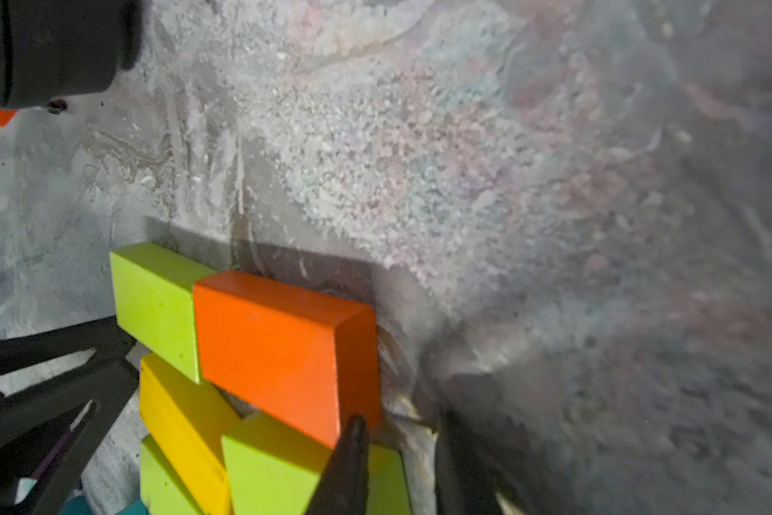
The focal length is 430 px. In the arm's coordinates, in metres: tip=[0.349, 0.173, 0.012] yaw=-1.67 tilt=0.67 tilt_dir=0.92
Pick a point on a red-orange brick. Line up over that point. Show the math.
Red-orange brick: at (283, 345)
Where the gripper would land: (423, 424)
Offset right in the picture ≈ -0.029 m
Offset up in the picture ≈ 0.017 m
Picture right, in the arm's axes = (cos(yaw), sin(yaw)) = (cos(-1.67), sin(-1.67)) = (-0.099, -0.995)
Picture up, in the arm's axes = (-sin(yaw), cos(yaw)) = (0.995, -0.099)
Move = offset right · picture right + offset up · picture up = -0.029 · (-0.099, -0.995) + 0.017 · (0.995, -0.099) = (0.020, 0.027) m
Target = tip + move = (0.349, 0.173) + (0.020, 0.027) = (0.369, 0.200) m
Length of the move = √(0.020² + 0.027²) = 0.034 m
Lined up before moving (within 0.02 m)? 0.034 ≥ 0.02, so no
